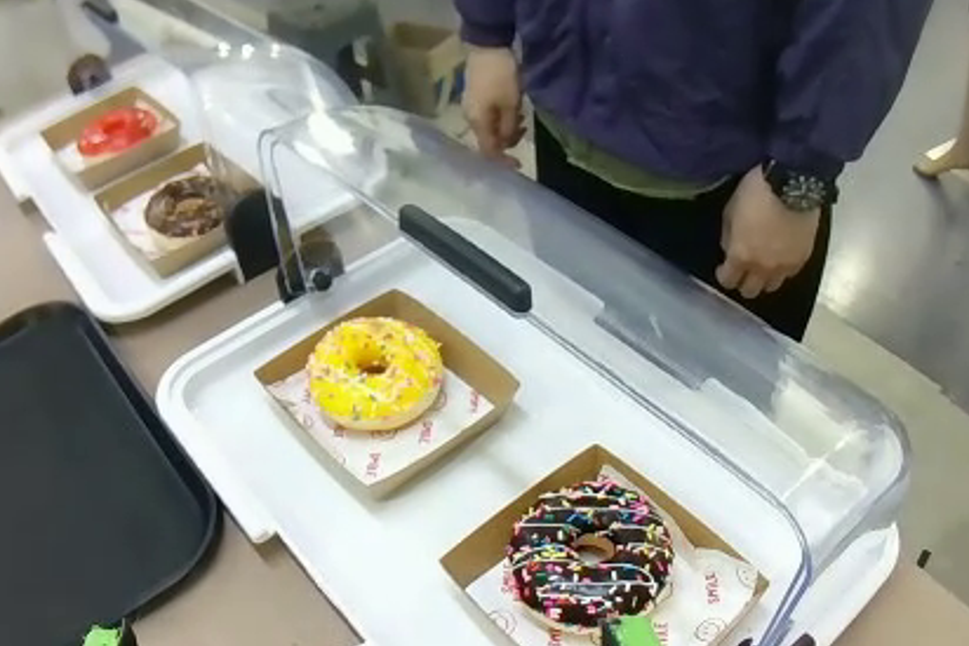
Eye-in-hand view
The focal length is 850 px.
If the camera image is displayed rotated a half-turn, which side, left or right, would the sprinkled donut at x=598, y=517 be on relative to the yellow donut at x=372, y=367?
left
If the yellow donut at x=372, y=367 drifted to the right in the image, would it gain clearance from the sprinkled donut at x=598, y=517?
no
